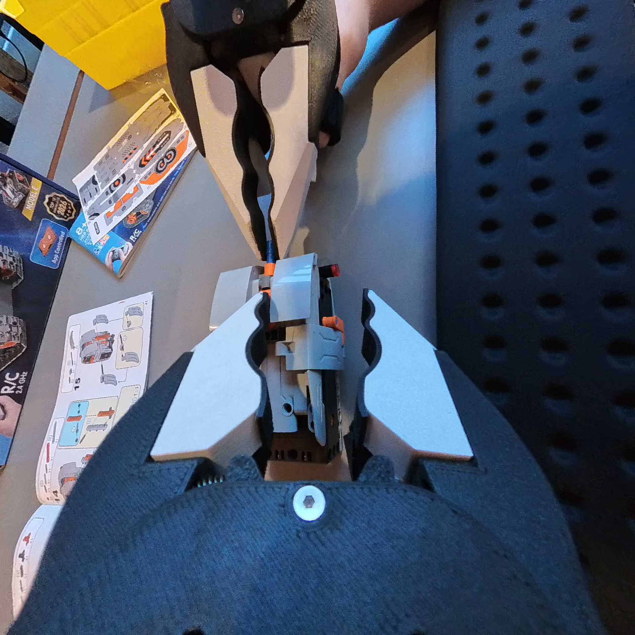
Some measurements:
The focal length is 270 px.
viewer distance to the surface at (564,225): 13 cm.
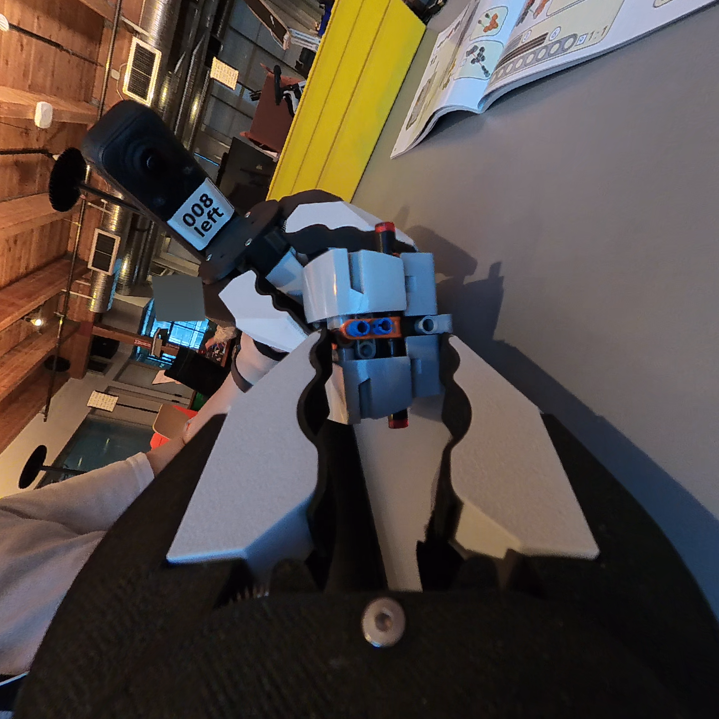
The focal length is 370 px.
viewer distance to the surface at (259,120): 248 cm.
